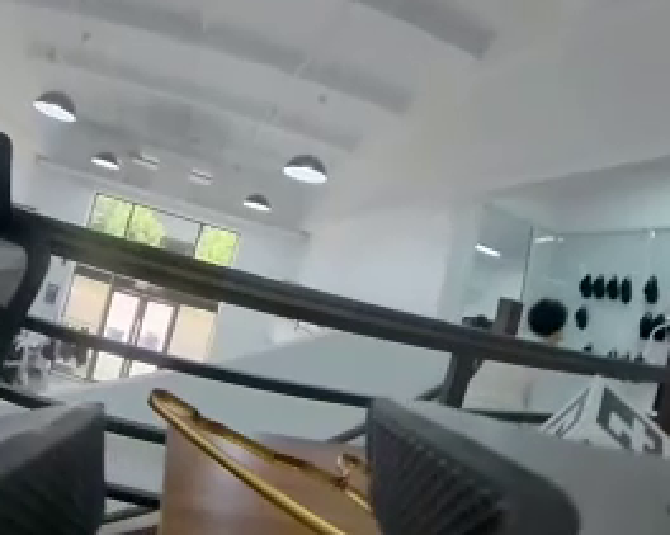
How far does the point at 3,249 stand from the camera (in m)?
0.483

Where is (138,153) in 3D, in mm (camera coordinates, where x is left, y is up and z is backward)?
(3088, 1816, -5341)

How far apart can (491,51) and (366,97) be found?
1.608m

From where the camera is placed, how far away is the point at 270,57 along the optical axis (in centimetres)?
405.7

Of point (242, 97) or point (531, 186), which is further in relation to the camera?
point (242, 97)

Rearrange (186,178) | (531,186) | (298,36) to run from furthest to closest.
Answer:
(186,178)
(298,36)
(531,186)

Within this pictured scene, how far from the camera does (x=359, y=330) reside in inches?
37.04

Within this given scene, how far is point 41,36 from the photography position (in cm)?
341.7

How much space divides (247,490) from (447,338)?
689mm

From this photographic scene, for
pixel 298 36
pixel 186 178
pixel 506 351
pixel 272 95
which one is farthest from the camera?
pixel 186 178

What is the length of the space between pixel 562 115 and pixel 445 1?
1.467 metres

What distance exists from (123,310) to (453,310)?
4.981 m

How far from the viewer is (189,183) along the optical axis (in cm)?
585.4

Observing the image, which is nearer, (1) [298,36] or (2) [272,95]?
(1) [298,36]

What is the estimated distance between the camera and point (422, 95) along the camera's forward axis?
176.60 inches

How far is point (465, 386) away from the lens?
1079mm

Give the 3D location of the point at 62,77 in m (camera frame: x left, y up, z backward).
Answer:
(3.868, 2.771, -4.178)

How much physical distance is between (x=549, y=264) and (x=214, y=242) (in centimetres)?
489.5

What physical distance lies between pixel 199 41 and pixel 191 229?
3128 mm

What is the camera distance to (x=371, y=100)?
461.4 cm

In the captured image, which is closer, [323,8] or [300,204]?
[323,8]

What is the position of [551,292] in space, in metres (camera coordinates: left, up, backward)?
(-2.668, -0.345, -4.652)

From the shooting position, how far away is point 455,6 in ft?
10.170
